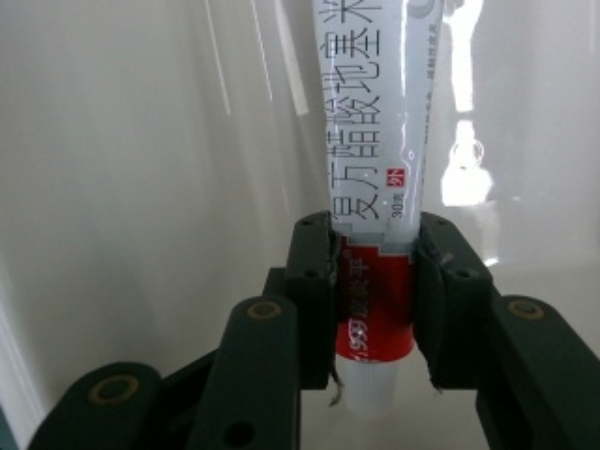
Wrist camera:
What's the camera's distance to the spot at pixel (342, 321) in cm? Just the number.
10.3
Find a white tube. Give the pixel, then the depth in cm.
(372, 188), 8.7 cm
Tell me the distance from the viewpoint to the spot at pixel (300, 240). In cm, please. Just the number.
9.2
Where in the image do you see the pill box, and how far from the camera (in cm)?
No pill box visible.
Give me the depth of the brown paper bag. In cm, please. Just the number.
Not in this picture.
